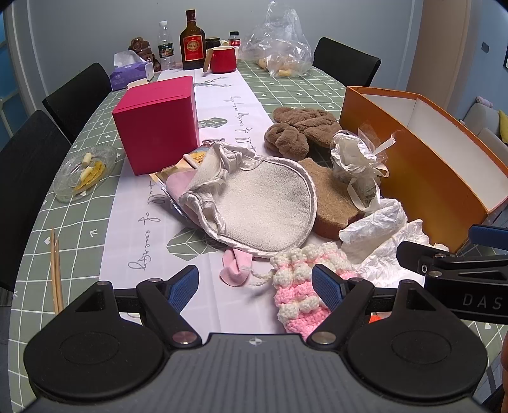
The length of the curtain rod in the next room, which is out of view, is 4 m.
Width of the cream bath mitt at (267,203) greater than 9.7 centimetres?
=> yes
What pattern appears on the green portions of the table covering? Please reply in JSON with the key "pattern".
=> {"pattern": "grid of white lines"}
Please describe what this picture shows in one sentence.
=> A black gripper is positioned before a cluttered dining table that holds a red box, an open orange box, fabric items, crumpled white material, bottles and a plastic bag, with dark chairs around it.
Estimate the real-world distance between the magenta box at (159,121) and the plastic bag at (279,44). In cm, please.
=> 54.5
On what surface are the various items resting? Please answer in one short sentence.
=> They are resting on a table with a green and white covering.
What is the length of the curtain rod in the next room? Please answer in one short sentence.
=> The curtain rod in the next room is 4 m long.
